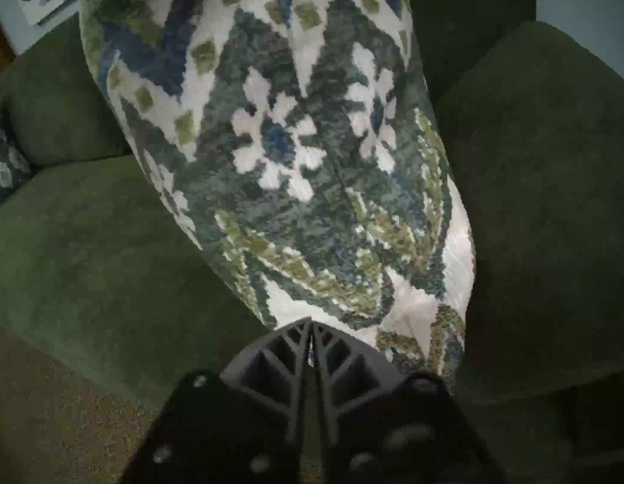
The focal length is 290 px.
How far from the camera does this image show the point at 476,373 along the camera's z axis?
0.21 metres

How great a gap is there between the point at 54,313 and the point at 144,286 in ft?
0.73

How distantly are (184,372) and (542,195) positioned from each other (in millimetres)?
446

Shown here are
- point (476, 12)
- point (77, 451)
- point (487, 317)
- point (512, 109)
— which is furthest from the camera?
point (77, 451)

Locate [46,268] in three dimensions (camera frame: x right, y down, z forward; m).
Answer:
(-0.578, 0.055, 0.544)

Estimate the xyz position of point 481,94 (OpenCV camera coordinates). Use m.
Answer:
(0.218, -0.189, 0.341)

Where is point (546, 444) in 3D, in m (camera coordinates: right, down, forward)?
(0.239, 0.205, 0.232)

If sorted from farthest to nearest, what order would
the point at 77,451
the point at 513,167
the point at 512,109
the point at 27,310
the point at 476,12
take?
1. the point at 77,451
2. the point at 27,310
3. the point at 476,12
4. the point at 512,109
5. the point at 513,167

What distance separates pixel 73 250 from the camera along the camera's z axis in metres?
0.55

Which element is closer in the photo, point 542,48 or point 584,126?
point 584,126

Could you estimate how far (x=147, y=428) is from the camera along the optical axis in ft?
2.67

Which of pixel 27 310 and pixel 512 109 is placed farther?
pixel 27 310

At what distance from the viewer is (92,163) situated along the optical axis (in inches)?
32.32

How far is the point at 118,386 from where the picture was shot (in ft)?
1.36

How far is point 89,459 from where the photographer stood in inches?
30.07

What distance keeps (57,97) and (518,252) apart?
45.77 inches

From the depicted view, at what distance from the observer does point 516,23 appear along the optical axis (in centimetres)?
41.1

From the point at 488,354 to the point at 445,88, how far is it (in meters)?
0.47

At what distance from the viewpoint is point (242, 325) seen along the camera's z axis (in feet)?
1.25

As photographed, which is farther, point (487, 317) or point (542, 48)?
point (542, 48)

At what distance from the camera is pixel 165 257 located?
1.594 feet

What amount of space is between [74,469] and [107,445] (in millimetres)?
184

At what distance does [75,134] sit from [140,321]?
2.507ft
